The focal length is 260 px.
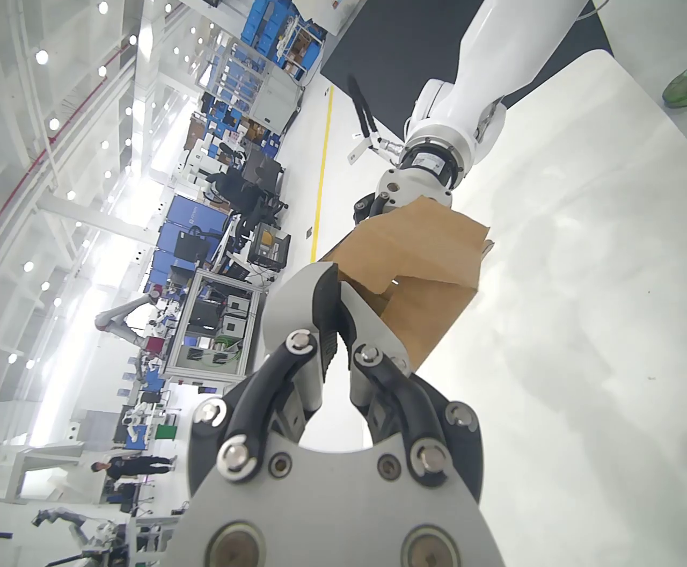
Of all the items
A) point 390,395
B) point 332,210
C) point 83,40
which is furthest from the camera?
point 83,40

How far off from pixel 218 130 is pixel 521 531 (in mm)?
8005

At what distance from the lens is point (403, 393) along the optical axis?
0.07 meters

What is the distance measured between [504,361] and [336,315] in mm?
364

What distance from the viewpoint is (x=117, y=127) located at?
619.1 centimetres

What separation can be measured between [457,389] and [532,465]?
135 mm

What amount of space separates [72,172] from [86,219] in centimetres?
128.8

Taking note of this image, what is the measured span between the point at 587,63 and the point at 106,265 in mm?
8729

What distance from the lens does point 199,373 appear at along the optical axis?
268.3 centimetres

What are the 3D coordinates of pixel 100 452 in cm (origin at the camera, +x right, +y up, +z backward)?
(-573.5, -403.7, -575.4)

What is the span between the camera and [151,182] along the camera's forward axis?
6.86m

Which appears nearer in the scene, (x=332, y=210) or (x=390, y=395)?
(x=390, y=395)

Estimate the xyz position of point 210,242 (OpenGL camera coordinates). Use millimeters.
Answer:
(-1459, 517, -2968)

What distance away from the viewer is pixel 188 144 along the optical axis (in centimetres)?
649.6

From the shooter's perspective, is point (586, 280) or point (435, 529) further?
point (586, 280)

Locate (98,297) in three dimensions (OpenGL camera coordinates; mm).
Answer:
(-5988, -278, -6193)

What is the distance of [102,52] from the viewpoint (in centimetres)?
546.2

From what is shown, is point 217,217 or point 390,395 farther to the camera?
point 217,217

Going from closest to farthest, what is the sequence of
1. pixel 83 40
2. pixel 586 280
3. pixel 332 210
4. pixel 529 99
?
pixel 586 280 < pixel 529 99 < pixel 332 210 < pixel 83 40

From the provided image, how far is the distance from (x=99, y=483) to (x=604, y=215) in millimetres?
9317

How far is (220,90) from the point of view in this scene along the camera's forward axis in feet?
17.46

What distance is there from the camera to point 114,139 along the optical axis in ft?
20.53

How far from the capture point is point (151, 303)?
9.802 feet
